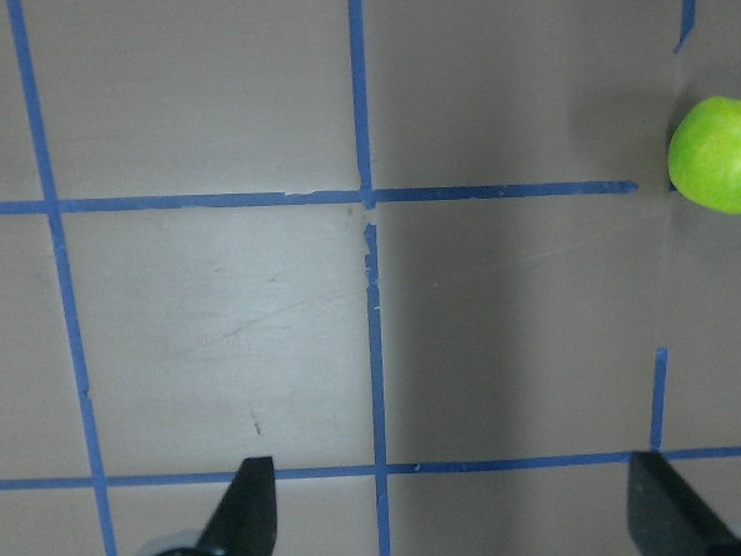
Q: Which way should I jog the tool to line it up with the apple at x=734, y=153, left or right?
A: Right
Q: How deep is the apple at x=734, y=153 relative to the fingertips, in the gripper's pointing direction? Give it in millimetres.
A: 233 millimetres
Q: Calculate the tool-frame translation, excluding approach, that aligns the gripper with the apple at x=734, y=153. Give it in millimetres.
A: Right: 202 millimetres, then up: 101 millimetres
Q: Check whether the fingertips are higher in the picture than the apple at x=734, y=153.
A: No
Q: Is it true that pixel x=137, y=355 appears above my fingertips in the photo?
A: Yes
